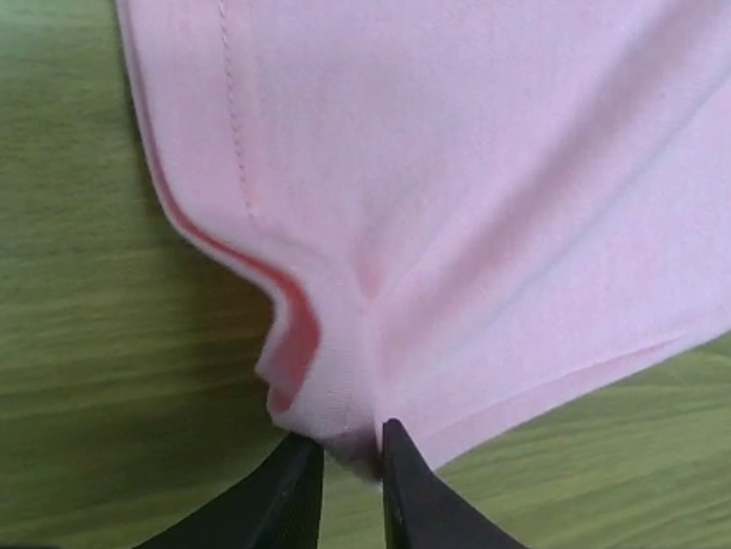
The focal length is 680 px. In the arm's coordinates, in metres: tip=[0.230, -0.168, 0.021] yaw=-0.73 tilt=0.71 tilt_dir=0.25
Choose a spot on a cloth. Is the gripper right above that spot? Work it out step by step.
Cloth: at (512, 163)
Where the gripper would land: (350, 423)
Offset right in the image ≈ 0.048 m
Offset up in the image ≈ 0.054 m
Image right, in the arm's axes = (cos(yaw), sin(yaw)) = (cos(-0.73), sin(-0.73)) = (0.745, -0.667)
Image up, in the arm's axes = (-sin(yaw), cos(yaw)) = (0.667, 0.745)
Move = offset right × image right + offset up × image up = 0.048 × (0.745, -0.667) + 0.054 × (0.667, 0.745) = (0.072, 0.008) m
Goal = tip + move = (0.230, -0.168) + (0.072, 0.008) = (0.302, -0.160) m
Length of the move = √(0.072² + 0.008²) = 0.072 m
Lined up (within 0.02 m)? 0.072 ≥ 0.02, so no
